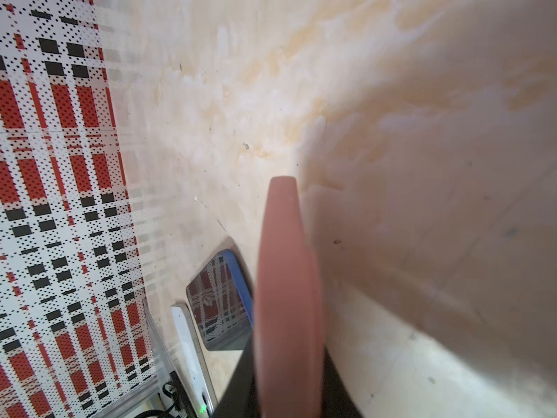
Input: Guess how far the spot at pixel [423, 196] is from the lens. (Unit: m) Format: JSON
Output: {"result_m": 0.077}
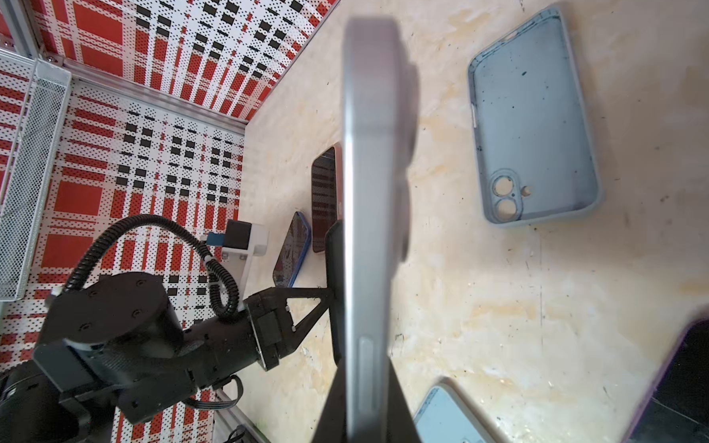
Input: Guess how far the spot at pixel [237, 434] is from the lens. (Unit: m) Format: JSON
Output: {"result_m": 0.546}
